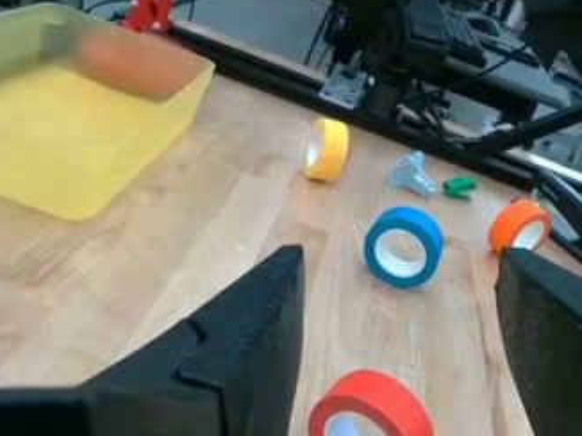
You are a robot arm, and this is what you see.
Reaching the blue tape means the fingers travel 3.5 cm right, 19.0 cm down and 31.9 cm forward.
